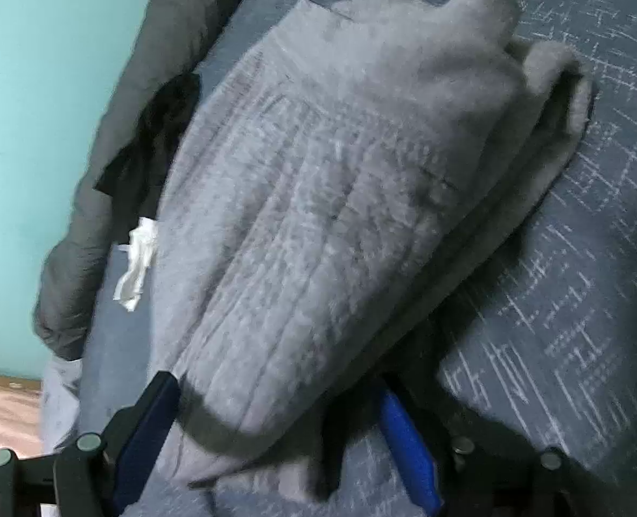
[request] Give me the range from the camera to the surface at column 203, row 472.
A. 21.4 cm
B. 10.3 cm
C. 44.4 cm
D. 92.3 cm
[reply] B
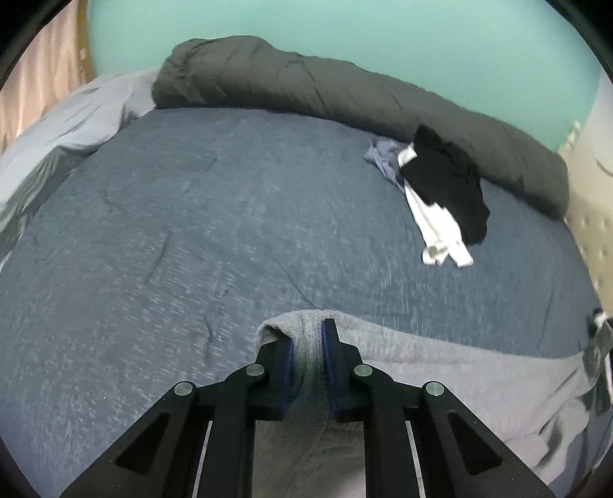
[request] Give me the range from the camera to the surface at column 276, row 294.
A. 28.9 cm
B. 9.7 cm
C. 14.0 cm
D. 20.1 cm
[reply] A
